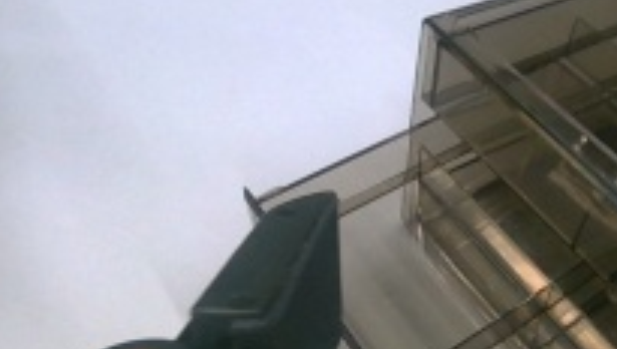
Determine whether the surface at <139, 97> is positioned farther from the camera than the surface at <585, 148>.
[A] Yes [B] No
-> [A] Yes
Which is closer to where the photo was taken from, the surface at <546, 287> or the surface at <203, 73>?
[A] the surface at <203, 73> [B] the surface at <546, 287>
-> [B] the surface at <546, 287>
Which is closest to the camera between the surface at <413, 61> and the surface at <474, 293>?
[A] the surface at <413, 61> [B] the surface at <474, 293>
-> [B] the surface at <474, 293>
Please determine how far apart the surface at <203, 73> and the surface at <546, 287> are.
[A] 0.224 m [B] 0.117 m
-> [A] 0.224 m
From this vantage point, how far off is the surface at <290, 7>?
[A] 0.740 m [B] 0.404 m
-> [B] 0.404 m
